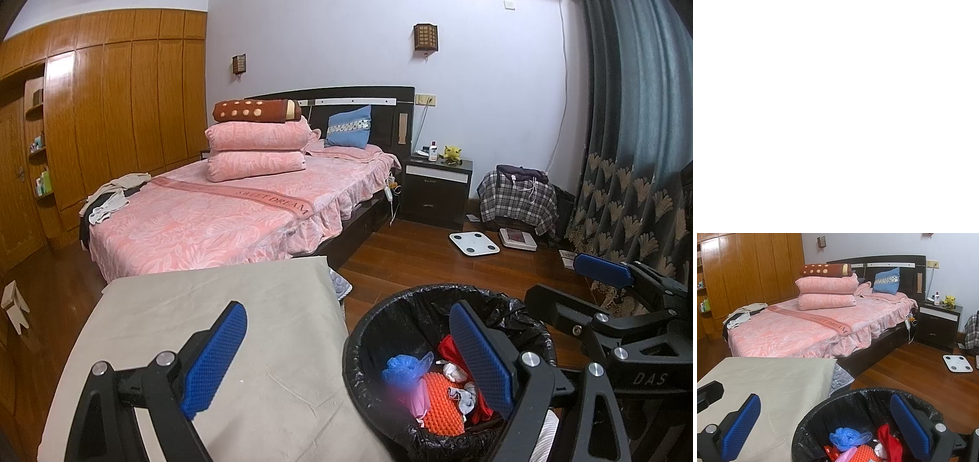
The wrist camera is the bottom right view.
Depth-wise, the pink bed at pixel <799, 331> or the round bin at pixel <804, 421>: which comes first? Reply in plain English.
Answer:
The round bin is closer.
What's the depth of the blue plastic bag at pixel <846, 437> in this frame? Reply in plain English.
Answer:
1.2 ft, roughly.
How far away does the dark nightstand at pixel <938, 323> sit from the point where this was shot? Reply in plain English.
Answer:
It's about 4.9 ft away.
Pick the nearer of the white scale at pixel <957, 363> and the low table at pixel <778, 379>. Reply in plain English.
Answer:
The low table.
